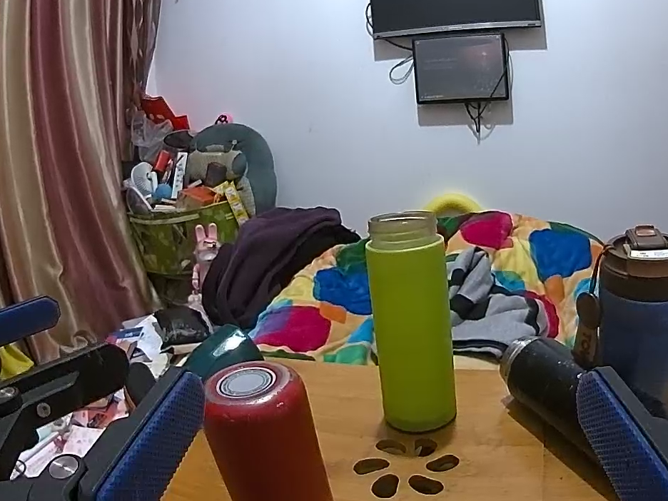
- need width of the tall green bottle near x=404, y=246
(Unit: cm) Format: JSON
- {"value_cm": 5.9}
